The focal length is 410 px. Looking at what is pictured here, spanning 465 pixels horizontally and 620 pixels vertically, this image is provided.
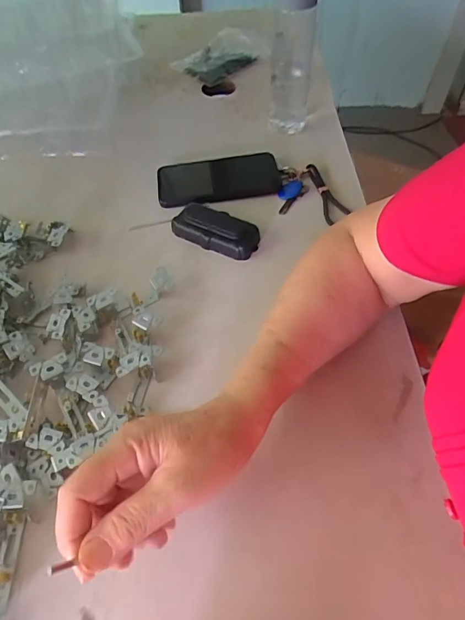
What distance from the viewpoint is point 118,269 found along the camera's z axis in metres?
0.487

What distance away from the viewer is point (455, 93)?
188.6 centimetres

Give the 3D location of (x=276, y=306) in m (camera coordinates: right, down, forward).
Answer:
(0.038, -0.003, 0.358)

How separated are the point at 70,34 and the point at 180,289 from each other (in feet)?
1.052

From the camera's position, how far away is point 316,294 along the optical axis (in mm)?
358

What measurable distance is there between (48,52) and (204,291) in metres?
0.339

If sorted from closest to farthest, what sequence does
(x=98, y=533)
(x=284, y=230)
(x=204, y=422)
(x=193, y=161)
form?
(x=98, y=533) → (x=204, y=422) → (x=284, y=230) → (x=193, y=161)

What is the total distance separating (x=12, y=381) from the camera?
1.332 ft

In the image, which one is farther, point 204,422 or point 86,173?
point 86,173

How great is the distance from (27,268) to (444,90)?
2053mm

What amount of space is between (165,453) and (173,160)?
0.459 meters

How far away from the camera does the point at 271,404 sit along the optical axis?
0.297 metres

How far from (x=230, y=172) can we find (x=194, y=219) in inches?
5.77

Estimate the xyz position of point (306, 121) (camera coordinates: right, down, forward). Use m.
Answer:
(0.121, -0.311, 0.672)

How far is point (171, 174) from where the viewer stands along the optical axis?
0.595 m

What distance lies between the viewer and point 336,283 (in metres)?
0.363

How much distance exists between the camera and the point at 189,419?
271 mm

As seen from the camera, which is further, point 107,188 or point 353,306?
point 107,188

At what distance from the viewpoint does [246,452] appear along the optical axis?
0.273 metres

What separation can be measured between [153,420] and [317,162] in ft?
1.560

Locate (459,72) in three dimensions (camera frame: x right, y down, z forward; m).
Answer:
(0.993, -1.039, 1.783)

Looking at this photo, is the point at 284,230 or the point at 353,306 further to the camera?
the point at 284,230

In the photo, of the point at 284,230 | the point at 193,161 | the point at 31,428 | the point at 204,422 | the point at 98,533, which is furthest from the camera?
the point at 193,161
